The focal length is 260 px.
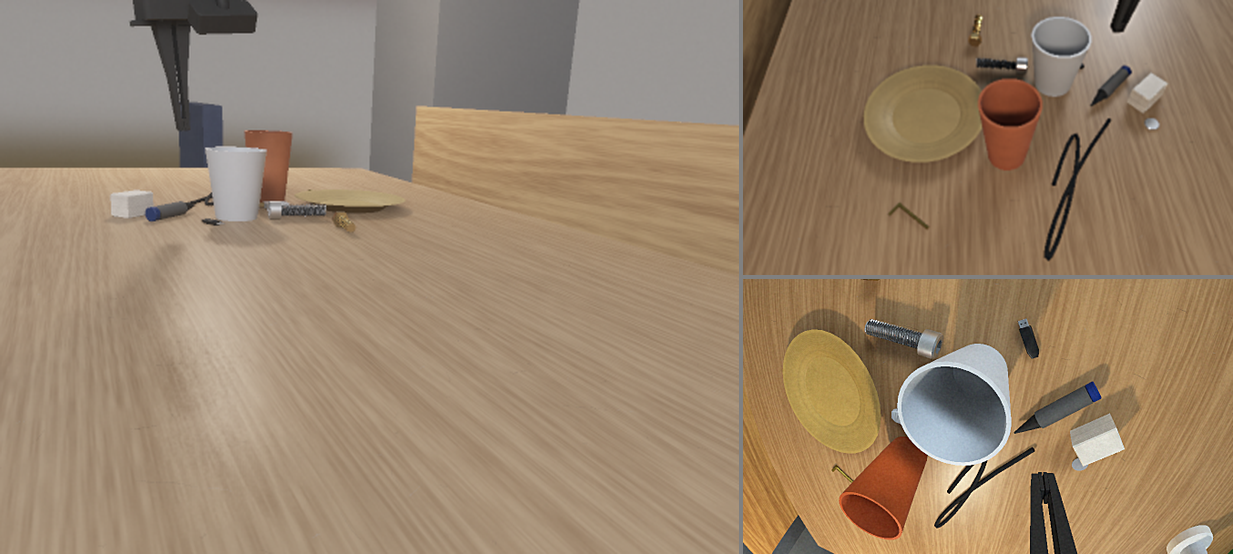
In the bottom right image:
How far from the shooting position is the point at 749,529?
44.1 centimetres

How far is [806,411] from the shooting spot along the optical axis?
11.71 inches

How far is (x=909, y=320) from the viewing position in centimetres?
22.6

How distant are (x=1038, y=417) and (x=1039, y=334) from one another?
75mm

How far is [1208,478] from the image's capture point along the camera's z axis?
253mm

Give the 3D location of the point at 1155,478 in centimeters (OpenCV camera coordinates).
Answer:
(20.6, 7.5, 26.7)

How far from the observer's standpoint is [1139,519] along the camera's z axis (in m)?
0.307

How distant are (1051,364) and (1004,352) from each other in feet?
0.147

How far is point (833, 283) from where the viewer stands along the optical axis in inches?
8.49

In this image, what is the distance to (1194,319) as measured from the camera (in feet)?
0.566

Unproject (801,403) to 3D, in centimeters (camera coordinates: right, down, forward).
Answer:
(-25.7, -1.9, 29.2)

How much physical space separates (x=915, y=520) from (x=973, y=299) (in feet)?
1.115

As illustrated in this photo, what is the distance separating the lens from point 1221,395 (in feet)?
0.651

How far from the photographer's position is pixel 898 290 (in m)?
0.213

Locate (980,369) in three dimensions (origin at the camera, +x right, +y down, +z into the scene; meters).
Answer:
(-0.005, -0.027, 0.150)

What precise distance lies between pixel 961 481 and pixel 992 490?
4.0 cm
